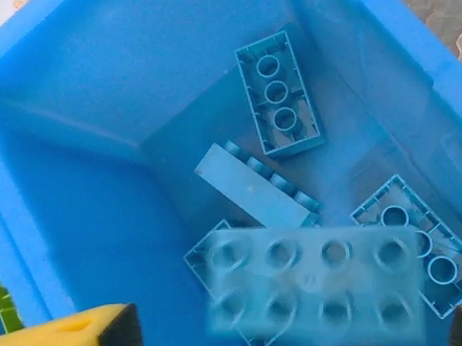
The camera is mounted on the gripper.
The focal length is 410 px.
Is the gripper to the left of the light blue brick at (x=237, y=175) in the image? True or false?
false
The blue lego at (x=455, y=273) sideways from the fingers: how far in inches?
right: 2.9 inches
Forward gap along the gripper's axis between gripper tips and the blue lego at (x=455, y=273) in inches?
3.2 inches
